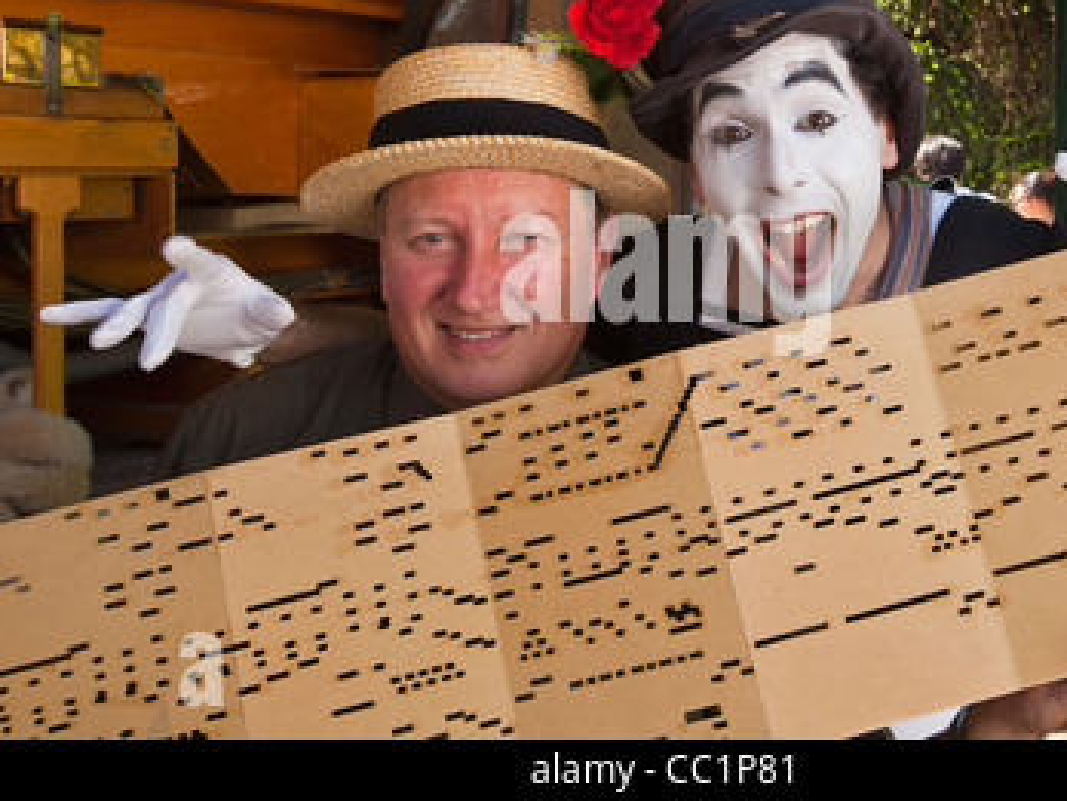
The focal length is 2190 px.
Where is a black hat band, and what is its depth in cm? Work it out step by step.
Location: (482, 121)
Opposite edges: (375, 124), (602, 130)
Size in pixels = √((602 - 375)² + (130 - 124)²) = 227 px
Physical size ≈ 17.7 cm
Depth = focal length × physical size / size in pixels = 2190 × 17.7 / 227 = 170.8 cm
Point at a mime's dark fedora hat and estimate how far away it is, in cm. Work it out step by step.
Location: (764, 7)
Opposite edges: (660, 13), (899, 29)
Size in pixels = √((899 - 660)² + (29 - 13)²) = 240 px
Physical size ≈ 18.8 cm
Depth = focal length × physical size / size in pixels = 2190 × 18.8 / 240 = 171.6 cm
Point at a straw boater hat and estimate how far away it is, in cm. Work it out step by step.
Location: (479, 133)
Opposite edges: (308, 179), (654, 173)
Size in pixels = √((654 - 308)² + (179 - 173)²) = 346 px
Physical size ≈ 27.2 cm
Depth = focal length × physical size / size in pixels = 2190 × 27.2 / 346 = 172.2 cm
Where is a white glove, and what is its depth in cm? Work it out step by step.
Location: (188, 311)
Opposite edges: (41, 317), (295, 311)
Size in pixels = √((295 - 41)² + (317 - 311)²) = 254 px
Physical size ≈ 19.7 cm
Depth = focal length × physical size / size in pixels = 2190 × 19.7 / 254 = 169.9 cm
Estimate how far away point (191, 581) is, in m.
1.522
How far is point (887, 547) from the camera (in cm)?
151.0
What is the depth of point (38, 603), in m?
1.527
